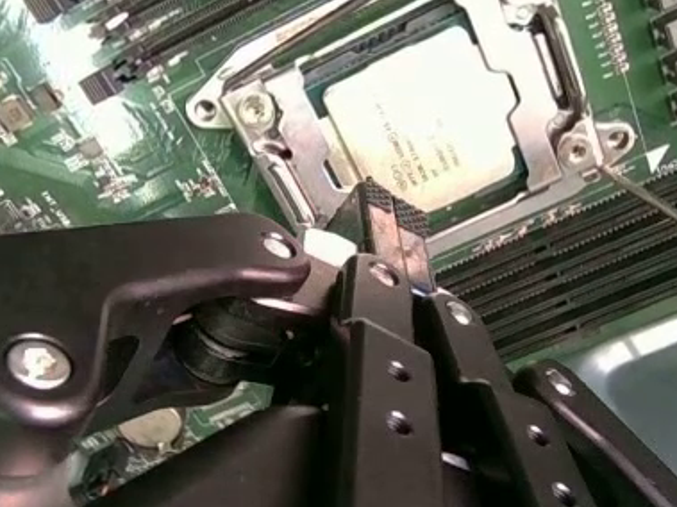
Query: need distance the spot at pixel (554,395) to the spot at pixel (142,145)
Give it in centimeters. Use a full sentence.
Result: The estimated distance from the spot at pixel (142,145) to the spot at pixel (554,395) is 12.3 cm.
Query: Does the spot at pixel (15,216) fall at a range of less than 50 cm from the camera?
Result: Yes.
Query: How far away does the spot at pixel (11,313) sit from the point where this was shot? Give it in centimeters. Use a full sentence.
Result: The depth of the spot at pixel (11,313) is 7.8 cm.
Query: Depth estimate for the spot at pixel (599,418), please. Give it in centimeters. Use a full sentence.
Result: From the viewpoint of this photo, the spot at pixel (599,418) is 11.4 cm away.
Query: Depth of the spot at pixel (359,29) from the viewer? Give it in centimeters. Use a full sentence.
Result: In this image, the depth of the spot at pixel (359,29) is roughly 17.1 cm.
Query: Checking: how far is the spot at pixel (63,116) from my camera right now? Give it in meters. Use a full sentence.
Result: Relative to the camera, the spot at pixel (63,116) sits at a depth of 0.181 m.
